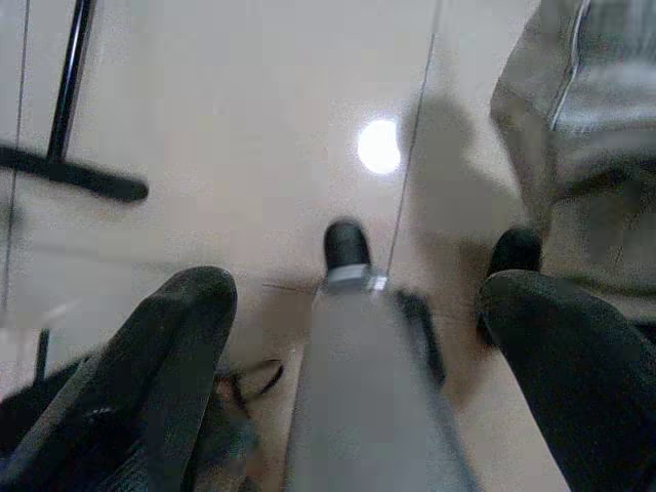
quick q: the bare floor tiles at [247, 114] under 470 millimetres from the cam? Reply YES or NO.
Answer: NO
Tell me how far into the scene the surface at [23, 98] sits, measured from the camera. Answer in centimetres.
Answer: 60.0
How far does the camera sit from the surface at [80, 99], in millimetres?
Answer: 603
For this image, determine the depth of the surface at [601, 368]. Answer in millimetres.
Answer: 66
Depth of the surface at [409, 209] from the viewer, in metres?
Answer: 0.632
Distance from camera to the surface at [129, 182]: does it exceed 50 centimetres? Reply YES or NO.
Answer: YES
